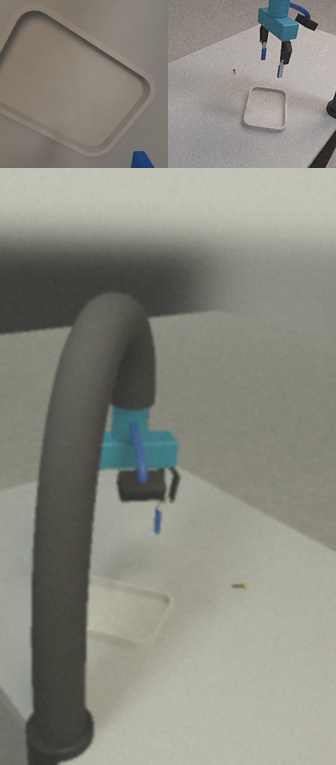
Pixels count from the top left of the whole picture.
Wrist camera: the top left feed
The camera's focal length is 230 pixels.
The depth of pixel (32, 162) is 34 centimetres.
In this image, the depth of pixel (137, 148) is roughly 36 centimetres.
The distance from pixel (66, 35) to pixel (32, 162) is 20 centimetres.
